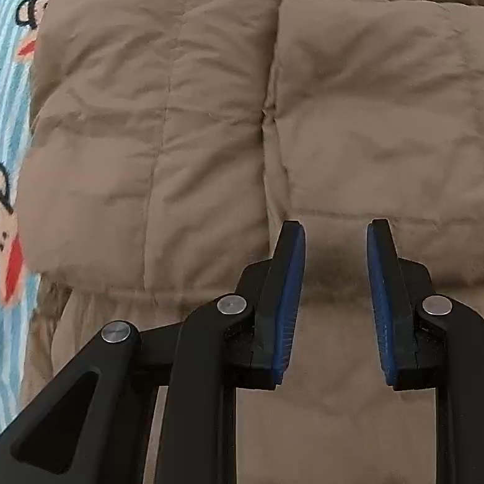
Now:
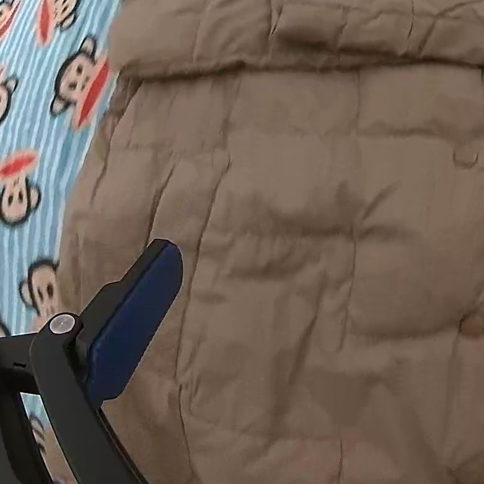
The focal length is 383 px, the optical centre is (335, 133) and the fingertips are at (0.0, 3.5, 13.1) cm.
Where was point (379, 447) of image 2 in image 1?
out of view
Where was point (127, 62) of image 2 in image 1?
[46, 271]
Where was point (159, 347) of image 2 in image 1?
out of view
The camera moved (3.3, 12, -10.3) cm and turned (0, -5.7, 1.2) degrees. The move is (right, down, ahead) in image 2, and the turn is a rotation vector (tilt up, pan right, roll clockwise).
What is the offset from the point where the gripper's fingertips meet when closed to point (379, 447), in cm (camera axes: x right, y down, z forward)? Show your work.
Same point in image 1: out of view, so can't triangulate
Depth ≈ 16.7 cm
Right of the camera ≈ 2.6 cm
Down from the camera ≈ 18.4 cm
Offset = (right, down, depth) - fingertips = (2.6, 18.4, 16.7) - (0.0, 3.5, 13.1) = (2.6, 14.9, 3.6) cm
Between the fingers? no
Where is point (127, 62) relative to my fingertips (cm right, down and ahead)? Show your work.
Same point in image 1: (46, 271)
Lens distortion: too large to triangulate
Depth ≈ 25.1 cm
Right of the camera ≈ -15.4 cm
Down from the camera ≈ -5.3 cm
Offset = (right, down, depth) - fingertips = (-15.4, -5.3, 25.1) - (0.0, 3.5, 13.1) = (-15.4, -8.8, 12.0) cm
Between the fingers? no
